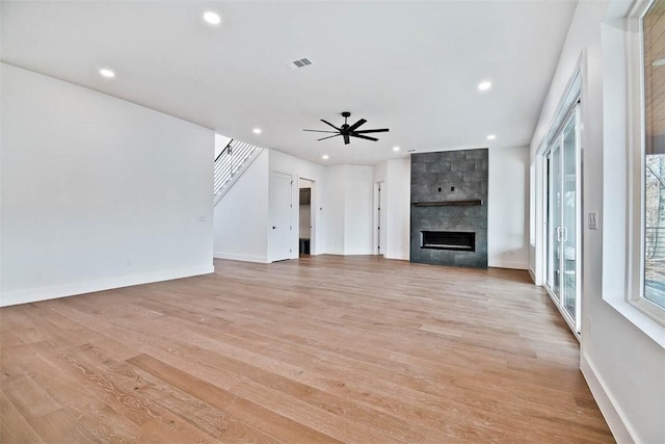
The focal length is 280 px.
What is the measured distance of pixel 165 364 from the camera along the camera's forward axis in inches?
86.9

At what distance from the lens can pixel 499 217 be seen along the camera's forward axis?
23.2 feet

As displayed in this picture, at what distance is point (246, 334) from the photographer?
281 cm

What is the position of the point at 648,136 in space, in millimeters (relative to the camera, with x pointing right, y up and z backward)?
(1726, 465, -1531)

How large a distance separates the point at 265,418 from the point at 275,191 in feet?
21.2

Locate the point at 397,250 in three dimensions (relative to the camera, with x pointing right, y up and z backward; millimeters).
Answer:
(1954, -844, -8445)

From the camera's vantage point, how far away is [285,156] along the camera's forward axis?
26.2ft

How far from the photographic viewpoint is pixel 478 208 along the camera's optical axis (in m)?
7.04

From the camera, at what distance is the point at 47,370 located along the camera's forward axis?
6.88ft

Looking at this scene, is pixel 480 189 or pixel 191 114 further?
pixel 480 189

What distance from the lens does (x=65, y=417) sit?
1.61 m

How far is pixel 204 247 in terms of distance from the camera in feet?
19.6

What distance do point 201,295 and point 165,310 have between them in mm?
702

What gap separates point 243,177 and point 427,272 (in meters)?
5.34

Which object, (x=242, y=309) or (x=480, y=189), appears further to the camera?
(x=480, y=189)

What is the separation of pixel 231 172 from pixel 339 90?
5.14 meters

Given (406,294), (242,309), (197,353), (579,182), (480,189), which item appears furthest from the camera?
(480,189)

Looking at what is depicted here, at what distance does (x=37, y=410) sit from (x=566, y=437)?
2.99 m

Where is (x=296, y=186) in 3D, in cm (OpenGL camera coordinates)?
(-108, 106, -842)

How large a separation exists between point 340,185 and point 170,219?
5399 millimetres

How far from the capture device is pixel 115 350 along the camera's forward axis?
2.43m

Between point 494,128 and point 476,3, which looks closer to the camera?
point 476,3

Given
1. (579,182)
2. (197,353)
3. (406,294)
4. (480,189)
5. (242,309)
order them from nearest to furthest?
(197,353), (579,182), (242,309), (406,294), (480,189)
